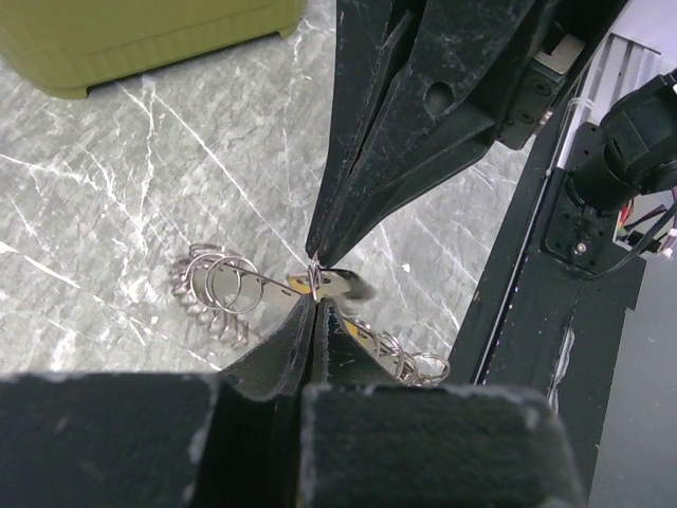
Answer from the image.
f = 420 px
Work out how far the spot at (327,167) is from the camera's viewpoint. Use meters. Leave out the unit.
0.134
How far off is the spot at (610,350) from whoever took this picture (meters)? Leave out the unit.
0.406
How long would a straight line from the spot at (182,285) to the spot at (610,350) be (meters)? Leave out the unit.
0.421
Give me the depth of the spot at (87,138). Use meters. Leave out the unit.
0.436
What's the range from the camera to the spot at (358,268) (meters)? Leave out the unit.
0.414
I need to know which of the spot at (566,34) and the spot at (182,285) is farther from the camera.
spot at (182,285)
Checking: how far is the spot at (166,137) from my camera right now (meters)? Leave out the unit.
0.447
